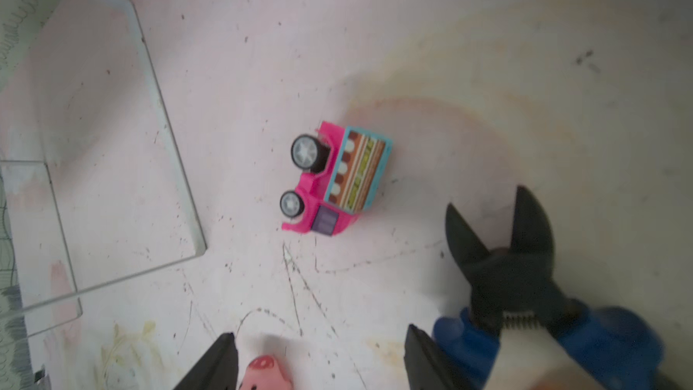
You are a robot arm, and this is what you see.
1. Taking x as the pixel column, increasing rightward, which object would argmin over x return: the pliers at (606, 337) or the pink car at (341, 158)?
the pink car
2. Which side edge of the image, right or left, would the pliers at (606, 337) reach if pushed sideways along the longest route out?
left
